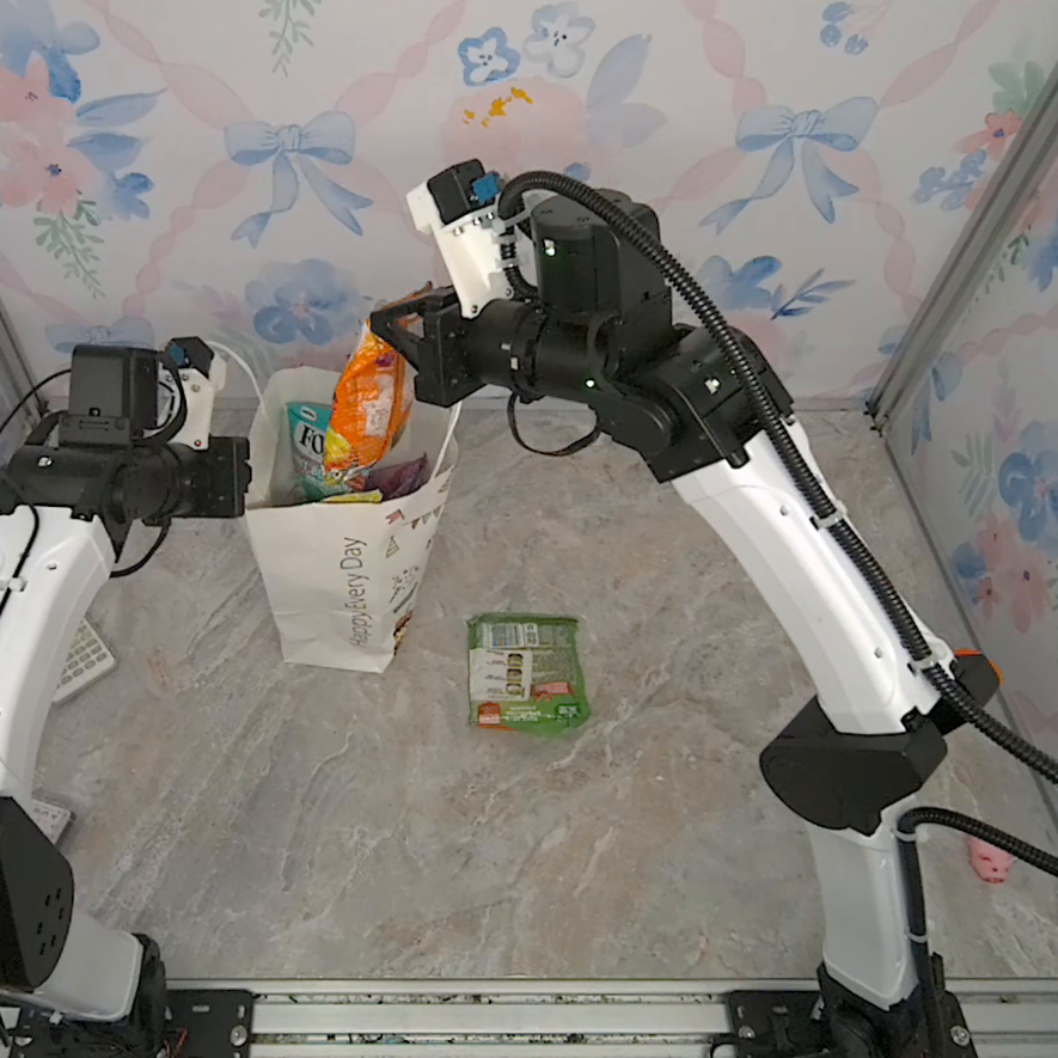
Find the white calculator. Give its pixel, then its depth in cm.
(89, 659), 97.1 cm
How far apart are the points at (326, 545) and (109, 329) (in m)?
0.553
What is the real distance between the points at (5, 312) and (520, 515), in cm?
70.8
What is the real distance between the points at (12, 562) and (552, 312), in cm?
34.4
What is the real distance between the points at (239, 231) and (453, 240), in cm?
55.5
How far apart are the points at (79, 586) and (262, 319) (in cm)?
68.5
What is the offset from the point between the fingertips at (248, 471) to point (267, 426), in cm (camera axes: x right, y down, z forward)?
1.0, -4.6, 5.1
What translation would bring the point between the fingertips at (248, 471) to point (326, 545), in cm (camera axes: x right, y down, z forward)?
7.4, 6.8, -1.2
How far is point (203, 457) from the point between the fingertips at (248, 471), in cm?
10.5
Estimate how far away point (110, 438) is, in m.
0.613
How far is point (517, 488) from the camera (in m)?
1.145
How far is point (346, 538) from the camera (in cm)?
81.1
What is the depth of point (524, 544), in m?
1.089
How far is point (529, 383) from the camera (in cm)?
56.9
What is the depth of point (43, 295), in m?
1.131
